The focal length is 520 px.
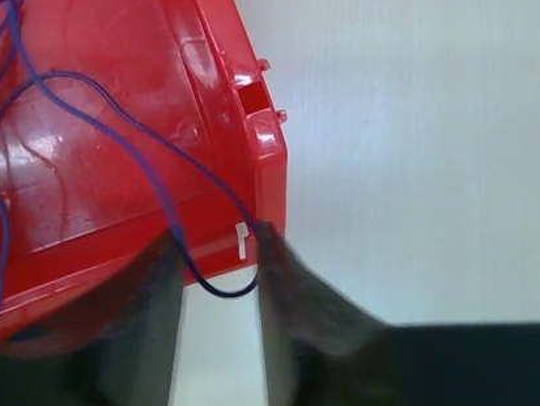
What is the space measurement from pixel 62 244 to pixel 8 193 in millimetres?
29

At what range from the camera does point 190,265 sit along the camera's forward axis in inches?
6.52

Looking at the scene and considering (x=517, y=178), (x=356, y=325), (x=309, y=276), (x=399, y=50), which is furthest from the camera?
(x=517, y=178)

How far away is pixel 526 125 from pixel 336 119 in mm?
90

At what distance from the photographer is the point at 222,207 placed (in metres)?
0.193

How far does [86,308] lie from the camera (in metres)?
0.085

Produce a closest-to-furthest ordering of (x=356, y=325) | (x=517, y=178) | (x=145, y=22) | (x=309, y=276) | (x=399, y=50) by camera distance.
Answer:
(x=356, y=325) → (x=309, y=276) → (x=145, y=22) → (x=399, y=50) → (x=517, y=178)

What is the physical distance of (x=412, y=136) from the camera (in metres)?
0.228

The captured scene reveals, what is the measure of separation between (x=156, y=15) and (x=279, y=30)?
0.164 feet

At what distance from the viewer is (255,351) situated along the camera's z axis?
0.227m

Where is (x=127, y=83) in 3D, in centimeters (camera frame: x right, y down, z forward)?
(-5.6, -4.7, 19.7)

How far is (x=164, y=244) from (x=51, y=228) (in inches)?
3.86

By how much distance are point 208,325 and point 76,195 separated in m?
0.077

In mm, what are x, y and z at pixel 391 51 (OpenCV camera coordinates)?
(52, -65, 220)

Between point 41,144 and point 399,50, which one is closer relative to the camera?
point 41,144

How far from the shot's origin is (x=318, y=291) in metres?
0.096

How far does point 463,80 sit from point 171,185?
5.31 inches

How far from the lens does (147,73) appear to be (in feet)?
0.650

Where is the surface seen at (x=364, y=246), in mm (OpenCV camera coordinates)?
(41, 19, 231)

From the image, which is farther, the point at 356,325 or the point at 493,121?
the point at 493,121

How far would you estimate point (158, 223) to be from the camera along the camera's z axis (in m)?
0.203

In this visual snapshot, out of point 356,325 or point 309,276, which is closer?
point 356,325

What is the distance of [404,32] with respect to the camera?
22.0 cm
